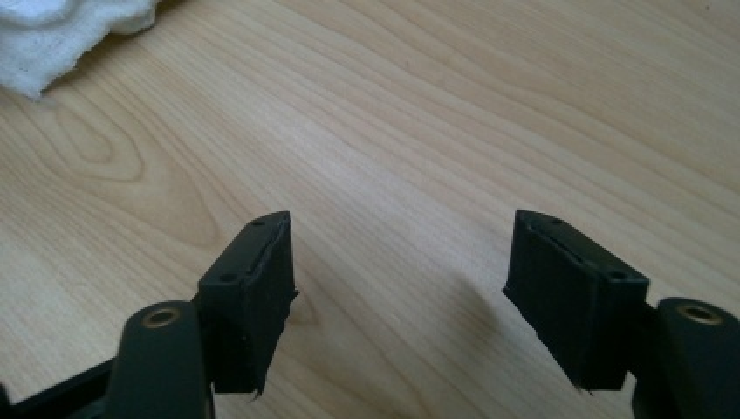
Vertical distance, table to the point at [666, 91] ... 0 millimeters
